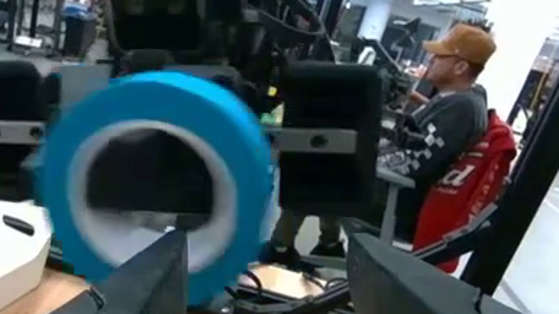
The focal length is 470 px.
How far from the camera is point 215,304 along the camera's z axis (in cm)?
65.8

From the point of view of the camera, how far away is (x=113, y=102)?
117 mm

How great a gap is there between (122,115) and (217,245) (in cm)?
4.4

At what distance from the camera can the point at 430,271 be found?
0.087 metres

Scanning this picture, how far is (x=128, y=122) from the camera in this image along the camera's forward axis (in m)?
0.119

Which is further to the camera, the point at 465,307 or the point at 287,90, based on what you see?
the point at 287,90

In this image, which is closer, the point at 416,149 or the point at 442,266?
the point at 442,266

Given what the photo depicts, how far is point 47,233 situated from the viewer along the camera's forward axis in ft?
2.017

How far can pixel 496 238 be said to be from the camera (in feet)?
2.032

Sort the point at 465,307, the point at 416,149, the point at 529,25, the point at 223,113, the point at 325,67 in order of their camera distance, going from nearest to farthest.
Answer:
the point at 465,307 < the point at 223,113 < the point at 325,67 < the point at 416,149 < the point at 529,25

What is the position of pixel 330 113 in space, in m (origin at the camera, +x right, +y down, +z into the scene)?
(0.021, -0.018, 0.201)

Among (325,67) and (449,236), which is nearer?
(325,67)

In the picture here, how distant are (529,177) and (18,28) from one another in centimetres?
643.1

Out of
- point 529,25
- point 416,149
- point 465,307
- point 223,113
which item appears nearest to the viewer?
point 465,307

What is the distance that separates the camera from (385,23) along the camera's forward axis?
16.980ft

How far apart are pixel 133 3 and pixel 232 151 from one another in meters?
0.122

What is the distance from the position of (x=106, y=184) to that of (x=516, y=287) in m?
3.835

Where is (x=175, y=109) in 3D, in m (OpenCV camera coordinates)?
(-0.026, -0.012, 0.118)

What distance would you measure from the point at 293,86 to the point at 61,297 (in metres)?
0.554

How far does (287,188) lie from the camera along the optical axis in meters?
0.207

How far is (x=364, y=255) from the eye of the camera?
97 mm

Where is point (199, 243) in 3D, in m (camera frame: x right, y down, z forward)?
(-0.023, 0.025, 0.131)
